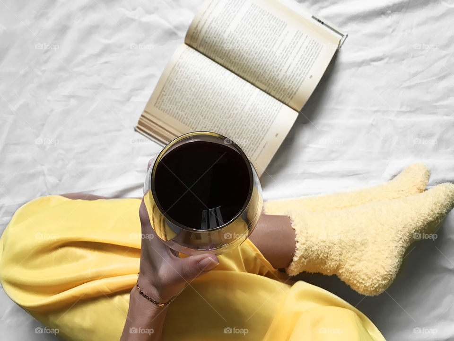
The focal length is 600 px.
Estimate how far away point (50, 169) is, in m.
0.876
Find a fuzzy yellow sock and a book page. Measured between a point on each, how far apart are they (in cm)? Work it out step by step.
Fuzzy yellow sock: at (357, 197), depth ~ 82.2 cm
Book page: at (215, 108), depth ~ 82.9 cm
Offset in the image plane ~ 23.2 cm
Depth offset = 82.9 - 82.2 = 0.7 cm
Straight-line distance = sqrt(offset in the image plane**2 + depth offset**2) = sqrt(23.2**2 + 0.7**2) = 23.2 cm
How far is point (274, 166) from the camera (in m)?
0.860
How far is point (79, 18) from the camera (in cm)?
88.2
